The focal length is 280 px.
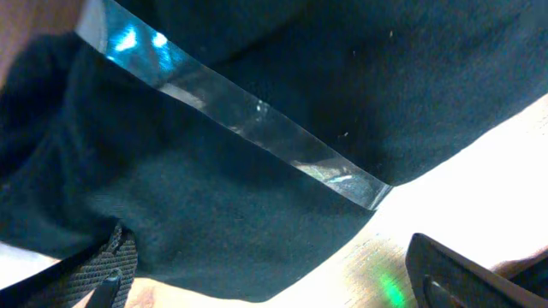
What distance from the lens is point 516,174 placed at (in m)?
0.15

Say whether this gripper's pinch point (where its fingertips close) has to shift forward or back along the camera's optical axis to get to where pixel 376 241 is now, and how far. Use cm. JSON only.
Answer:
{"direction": "forward", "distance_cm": 7.6}

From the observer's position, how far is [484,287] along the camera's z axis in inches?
2.53

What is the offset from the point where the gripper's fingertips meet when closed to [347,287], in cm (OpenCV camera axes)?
(5.3, 5.9, 9.7)

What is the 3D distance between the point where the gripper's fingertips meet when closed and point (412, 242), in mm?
49

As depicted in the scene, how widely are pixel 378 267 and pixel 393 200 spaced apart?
5.7 centimetres

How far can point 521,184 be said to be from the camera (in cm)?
15.5

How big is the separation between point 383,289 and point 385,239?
1.99 inches

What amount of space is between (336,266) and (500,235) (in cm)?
10.6

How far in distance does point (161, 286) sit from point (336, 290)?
0.384 ft

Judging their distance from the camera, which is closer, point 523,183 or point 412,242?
point 412,242

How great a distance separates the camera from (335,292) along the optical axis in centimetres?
19.3

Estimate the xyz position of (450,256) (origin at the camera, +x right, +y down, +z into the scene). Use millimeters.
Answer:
(50, 29, 77)

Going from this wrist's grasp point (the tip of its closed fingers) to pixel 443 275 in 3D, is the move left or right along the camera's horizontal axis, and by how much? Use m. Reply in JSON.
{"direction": "right", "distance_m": 0.049}

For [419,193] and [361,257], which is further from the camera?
[361,257]

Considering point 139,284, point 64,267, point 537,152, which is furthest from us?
point 139,284

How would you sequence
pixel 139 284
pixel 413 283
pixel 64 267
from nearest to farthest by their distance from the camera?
pixel 64 267, pixel 413 283, pixel 139 284

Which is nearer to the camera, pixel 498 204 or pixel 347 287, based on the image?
pixel 498 204

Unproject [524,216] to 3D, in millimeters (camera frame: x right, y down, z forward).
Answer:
(154, 39, 168)

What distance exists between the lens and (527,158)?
0.480ft

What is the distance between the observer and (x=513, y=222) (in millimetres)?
170

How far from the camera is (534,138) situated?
141mm

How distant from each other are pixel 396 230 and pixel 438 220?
1.00 inches

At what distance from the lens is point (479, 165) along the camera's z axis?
0.482ft

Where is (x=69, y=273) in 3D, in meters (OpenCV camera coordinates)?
(-0.046, 0.028, 0.063)

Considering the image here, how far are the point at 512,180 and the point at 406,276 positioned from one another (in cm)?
8.9

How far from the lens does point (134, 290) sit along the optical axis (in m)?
0.18
